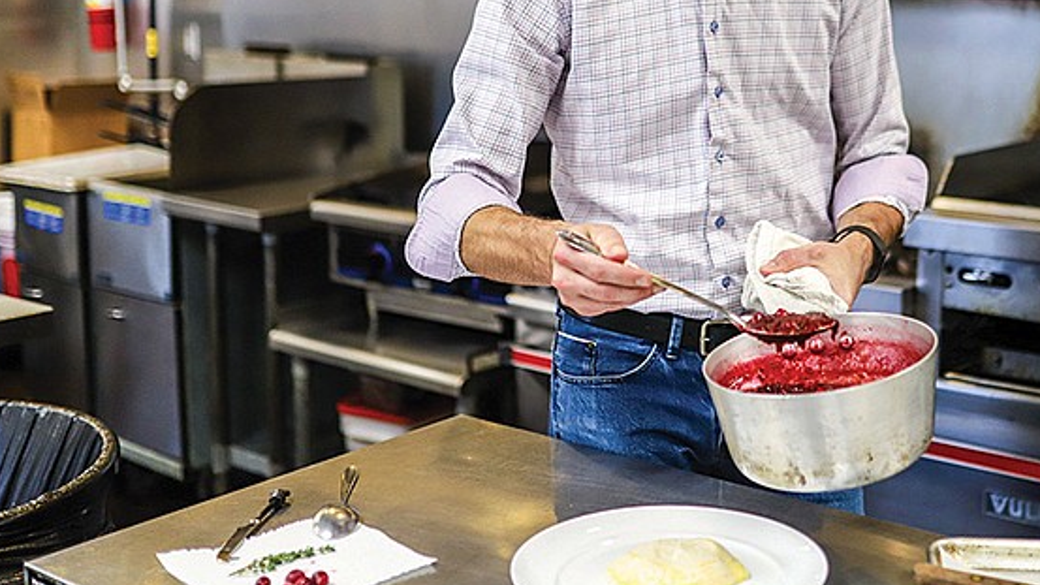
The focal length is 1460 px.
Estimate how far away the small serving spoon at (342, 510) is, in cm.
168.3
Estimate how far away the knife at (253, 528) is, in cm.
169.3
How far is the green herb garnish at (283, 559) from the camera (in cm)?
159.1
